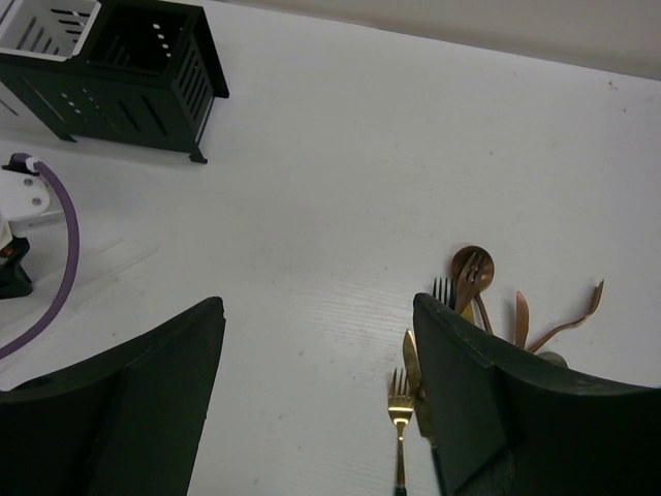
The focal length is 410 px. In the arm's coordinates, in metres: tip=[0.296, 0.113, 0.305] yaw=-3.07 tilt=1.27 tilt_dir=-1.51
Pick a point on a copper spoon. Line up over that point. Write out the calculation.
Copper spoon: pixel (460, 258)
Where the gripper would land: (324, 380)
Offset right in the picture: about 0.148 m
Offset up in the picture: about 0.123 m
Picture right, in the arm's axes = (cos(yaw), sin(yaw)) = (cos(-3.07), sin(-3.07)) = (-0.997, -0.072)
Picture up, in the arm's axes = (-sin(yaw), cos(yaw)) = (0.072, -0.997)
Move = offset right * picture right + offset up * picture up = 0.148 * (-0.997, -0.072) + 0.123 * (0.072, -0.997) = (-0.139, -0.133) m
Goal = tip + move = (0.296, 0.113) + (-0.139, -0.133) = (0.157, -0.020) m
Length of the move = sqrt((-0.139)^2 + (-0.133)^2) = 0.192 m
Lined up before the move (within 0.02 m)? 0.192 >= 0.02, so no
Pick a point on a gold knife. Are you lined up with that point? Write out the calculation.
Gold knife: pixel (411, 374)
Where the gripper would land: (324, 380)
Offset right in the picture: about 0.088 m
Offset up in the picture: about 0.004 m
Picture right, in the arm's axes = (cos(yaw), sin(yaw)) = (cos(-3.07), sin(-3.07)) = (-0.997, -0.072)
Picture up, in the arm's axes = (-sin(yaw), cos(yaw)) = (0.072, -0.997)
Move = offset right * picture right + offset up * picture up = 0.088 * (-0.997, -0.072) + 0.004 * (0.072, -0.997) = (-0.087, -0.010) m
Goal = tip + move = (0.296, 0.113) + (-0.087, -0.010) = (0.209, 0.103) m
Length of the move = sqrt((-0.087)^2 + (-0.010)^2) = 0.088 m
Lined up (within 0.02 m)? 0.088 >= 0.02, so no
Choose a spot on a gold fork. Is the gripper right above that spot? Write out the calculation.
Gold fork: pixel (400, 397)
Where the gripper would land: (324, 380)
Offset right in the picture: about 0.076 m
Offset up in the picture: about -0.017 m
Picture right, in the arm's axes = (cos(yaw), sin(yaw)) = (cos(-3.07), sin(-3.07)) = (-0.997, -0.072)
Picture up, in the arm's axes = (-sin(yaw), cos(yaw)) = (0.072, -0.997)
Move = offset right * picture right + offset up * picture up = 0.076 * (-0.997, -0.072) + (-0.017) * (0.072, -0.997) = (-0.077, 0.011) m
Goal = tip + move = (0.296, 0.113) + (-0.077, 0.011) = (0.219, 0.124) m
Length of the move = sqrt((-0.077)^2 + 0.011^2) = 0.078 m
Lined up (within 0.02 m)? 0.078 >= 0.02, so no
